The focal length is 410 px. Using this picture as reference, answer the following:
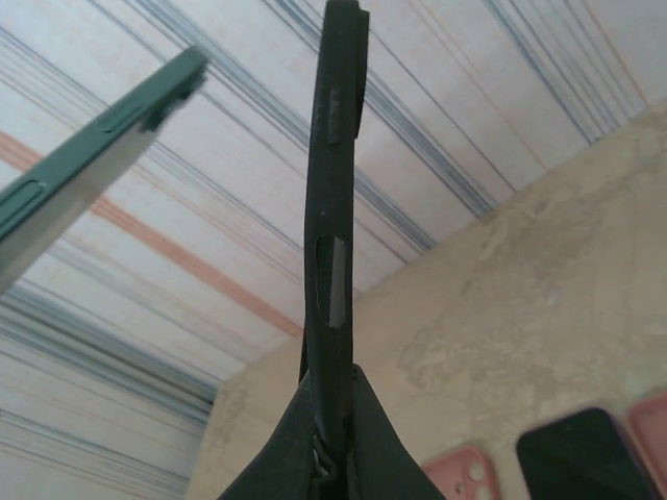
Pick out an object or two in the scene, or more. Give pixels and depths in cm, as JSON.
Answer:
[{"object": "empty black case", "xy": [330, 188], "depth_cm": 8.2}]

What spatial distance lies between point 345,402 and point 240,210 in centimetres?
47.6

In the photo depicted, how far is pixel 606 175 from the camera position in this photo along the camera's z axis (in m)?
0.39

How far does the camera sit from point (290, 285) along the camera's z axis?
604mm

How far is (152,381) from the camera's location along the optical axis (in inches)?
29.81

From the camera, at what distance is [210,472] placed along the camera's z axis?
2.074 ft

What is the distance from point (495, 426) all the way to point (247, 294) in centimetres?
39.9

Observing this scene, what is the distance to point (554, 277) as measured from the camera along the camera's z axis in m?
0.37

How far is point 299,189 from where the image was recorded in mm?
495

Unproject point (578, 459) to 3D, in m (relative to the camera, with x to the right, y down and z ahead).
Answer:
(0.162, 0.139, 0.266)

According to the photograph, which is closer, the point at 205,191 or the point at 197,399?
the point at 205,191

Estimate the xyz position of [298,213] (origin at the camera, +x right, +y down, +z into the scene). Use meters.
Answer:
(-0.041, -0.043, 0.518)

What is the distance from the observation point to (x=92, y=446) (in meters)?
0.65

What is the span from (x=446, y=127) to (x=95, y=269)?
1.765 ft

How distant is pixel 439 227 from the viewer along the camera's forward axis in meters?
0.51

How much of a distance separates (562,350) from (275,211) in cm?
34.5

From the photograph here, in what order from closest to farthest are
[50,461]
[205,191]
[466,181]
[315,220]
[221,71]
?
[315,220] → [221,71] → [466,181] → [205,191] → [50,461]

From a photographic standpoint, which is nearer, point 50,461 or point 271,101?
point 271,101
